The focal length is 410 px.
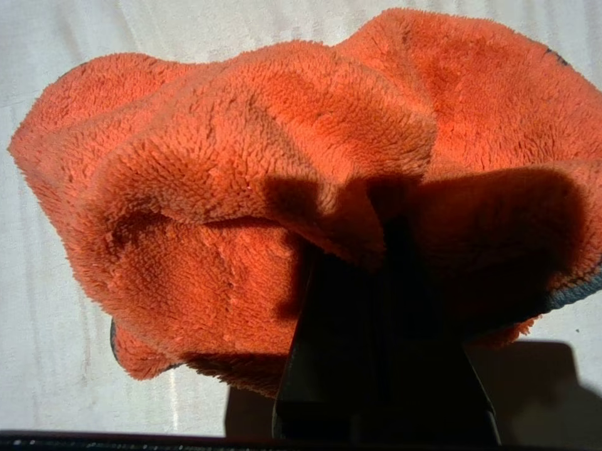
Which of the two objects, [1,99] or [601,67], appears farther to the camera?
[1,99]

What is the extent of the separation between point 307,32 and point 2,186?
0.131 meters

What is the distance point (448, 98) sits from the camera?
11.9 centimetres

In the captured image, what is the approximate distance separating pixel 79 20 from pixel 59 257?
3.55 inches

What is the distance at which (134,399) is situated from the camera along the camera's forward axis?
155 mm

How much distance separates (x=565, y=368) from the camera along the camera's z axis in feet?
0.443

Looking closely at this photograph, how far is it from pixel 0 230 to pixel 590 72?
0.736 feet

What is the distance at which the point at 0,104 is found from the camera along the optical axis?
165 millimetres

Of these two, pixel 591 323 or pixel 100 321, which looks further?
pixel 100 321

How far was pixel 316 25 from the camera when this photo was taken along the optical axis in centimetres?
14.8

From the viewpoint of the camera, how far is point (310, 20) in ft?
0.486

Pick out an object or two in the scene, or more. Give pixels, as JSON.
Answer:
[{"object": "cloth", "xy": [273, 182]}]

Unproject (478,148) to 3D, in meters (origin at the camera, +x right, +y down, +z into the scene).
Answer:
(0.052, -0.023, 0.118)

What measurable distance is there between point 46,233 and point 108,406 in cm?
7.0

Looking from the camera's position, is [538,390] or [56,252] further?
[56,252]

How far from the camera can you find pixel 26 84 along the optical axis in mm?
163

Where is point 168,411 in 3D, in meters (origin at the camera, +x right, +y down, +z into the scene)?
(-0.049, 0.069, 0.153)

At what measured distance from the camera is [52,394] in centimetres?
16.0
